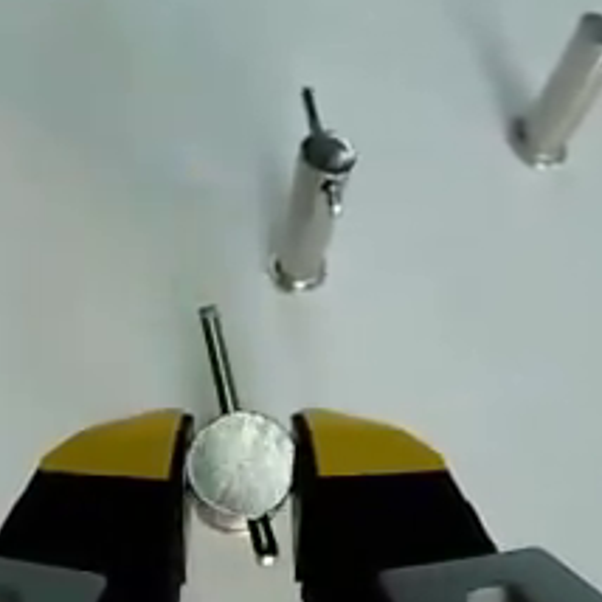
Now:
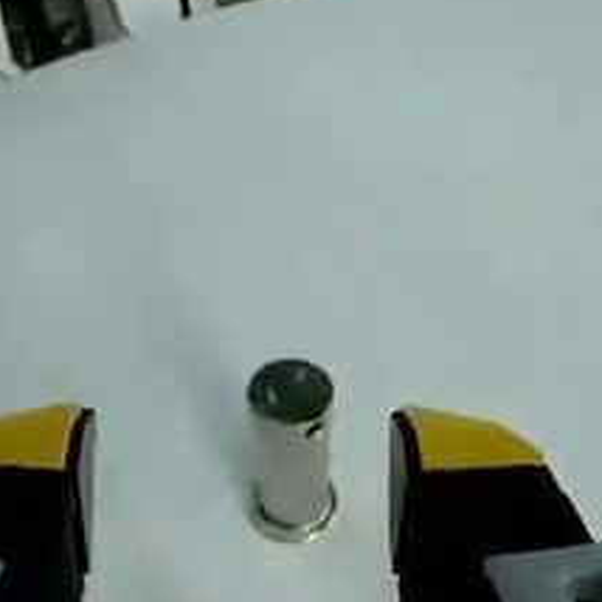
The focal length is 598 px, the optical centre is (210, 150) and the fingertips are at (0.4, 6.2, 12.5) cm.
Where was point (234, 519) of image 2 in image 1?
[499, 136]
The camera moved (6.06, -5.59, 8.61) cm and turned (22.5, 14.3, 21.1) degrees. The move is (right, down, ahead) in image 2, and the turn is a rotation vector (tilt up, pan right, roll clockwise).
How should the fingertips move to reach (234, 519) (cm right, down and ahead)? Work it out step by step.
Match in image 1: (499, 136)
Lens distortion: too large to triangulate
Estimated depth ≈ 15.5 cm
Right of the camera ≈ 0.7 cm
Down from the camera ≈ 11.1 cm
Offset = (right, down, depth) − fingertips = (0.7, 11.1, 15.5) − (0.4, 6.2, 12.5) = (0.3, 4.9, 3.0) cm
Between the fingers? no
